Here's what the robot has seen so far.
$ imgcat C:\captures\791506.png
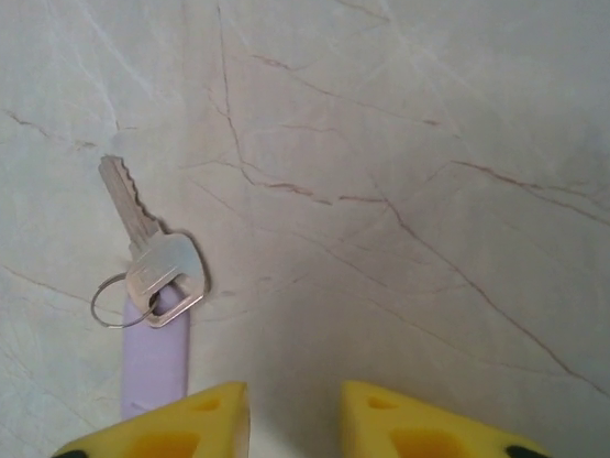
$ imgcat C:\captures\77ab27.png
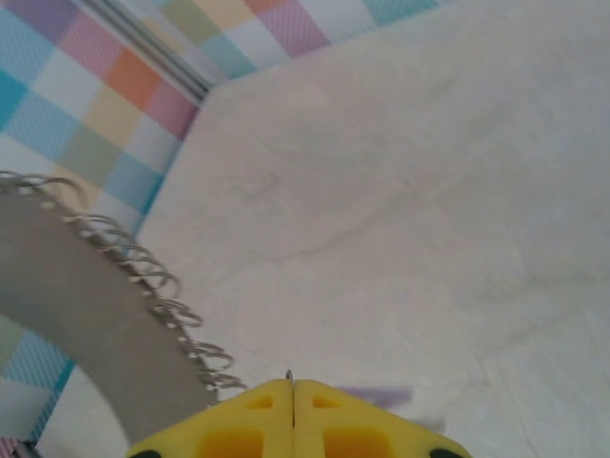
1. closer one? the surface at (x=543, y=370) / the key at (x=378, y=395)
surface at (x=543, y=370)
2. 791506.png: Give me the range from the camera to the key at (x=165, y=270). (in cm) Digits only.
11.5
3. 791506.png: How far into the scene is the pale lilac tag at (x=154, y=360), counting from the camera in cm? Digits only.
11.7
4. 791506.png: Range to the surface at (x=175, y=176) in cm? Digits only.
11.3
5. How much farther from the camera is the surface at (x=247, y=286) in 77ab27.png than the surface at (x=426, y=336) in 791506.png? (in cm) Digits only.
42.2
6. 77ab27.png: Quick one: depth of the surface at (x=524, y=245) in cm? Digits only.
33.3
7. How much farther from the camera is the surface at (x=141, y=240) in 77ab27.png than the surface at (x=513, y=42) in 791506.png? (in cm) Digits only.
66.1
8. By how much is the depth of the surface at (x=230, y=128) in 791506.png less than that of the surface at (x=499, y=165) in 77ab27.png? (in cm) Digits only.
27.3
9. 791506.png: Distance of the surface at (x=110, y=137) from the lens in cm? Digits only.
12.4
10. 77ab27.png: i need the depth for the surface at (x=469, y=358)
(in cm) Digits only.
31.7
